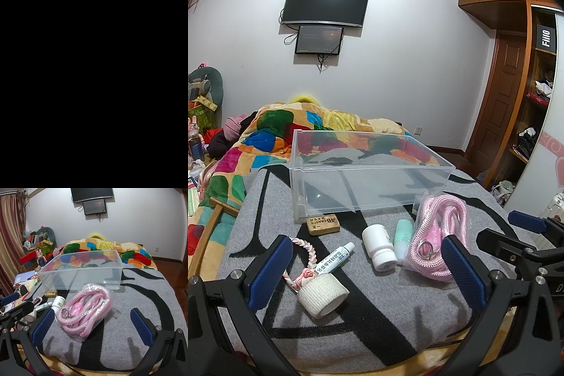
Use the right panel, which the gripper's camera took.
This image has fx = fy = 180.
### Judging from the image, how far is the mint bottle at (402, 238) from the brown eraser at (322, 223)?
approx. 9.9 cm

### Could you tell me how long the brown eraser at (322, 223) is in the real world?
approx. 4.0 cm

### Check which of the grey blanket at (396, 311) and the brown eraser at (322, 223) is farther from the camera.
the brown eraser

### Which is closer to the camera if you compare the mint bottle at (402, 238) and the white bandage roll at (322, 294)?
the white bandage roll

